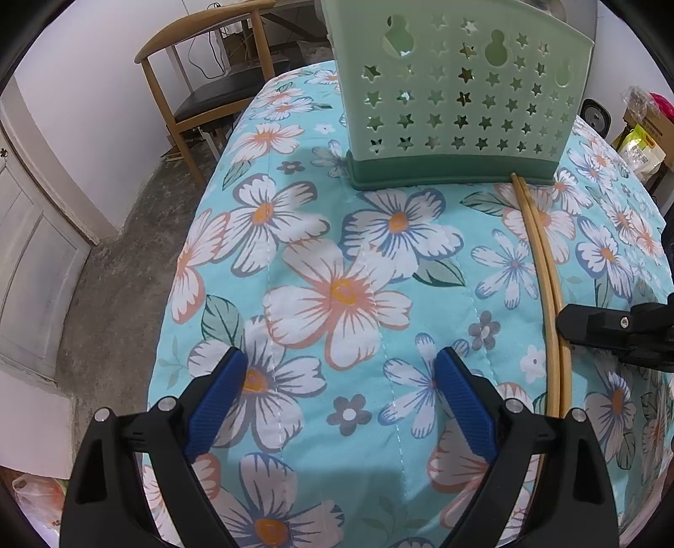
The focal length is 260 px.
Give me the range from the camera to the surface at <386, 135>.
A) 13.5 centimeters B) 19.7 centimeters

A) 13.5 centimeters

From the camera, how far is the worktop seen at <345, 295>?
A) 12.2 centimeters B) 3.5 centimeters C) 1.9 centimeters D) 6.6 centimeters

A) 12.2 centimeters

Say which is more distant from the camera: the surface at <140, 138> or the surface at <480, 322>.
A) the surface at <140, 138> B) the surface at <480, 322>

A) the surface at <140, 138>

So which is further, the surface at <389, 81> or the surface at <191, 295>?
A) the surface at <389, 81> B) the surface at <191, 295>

B) the surface at <191, 295>

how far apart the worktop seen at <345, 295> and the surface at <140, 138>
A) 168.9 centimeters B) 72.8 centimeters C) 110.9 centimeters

A) 168.9 centimeters

